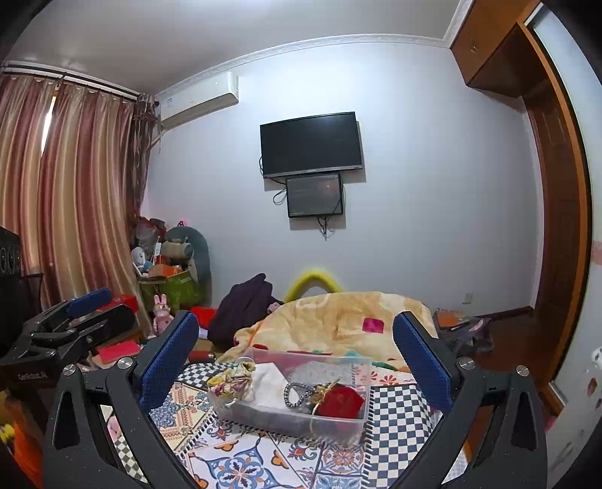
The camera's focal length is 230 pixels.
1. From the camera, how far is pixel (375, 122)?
1.453 m
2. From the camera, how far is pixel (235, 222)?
1.841 m
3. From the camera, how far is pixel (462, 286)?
1.477 m
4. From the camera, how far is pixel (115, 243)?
1.496 m
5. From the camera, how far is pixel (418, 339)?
0.092 m
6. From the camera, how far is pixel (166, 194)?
1.973 m
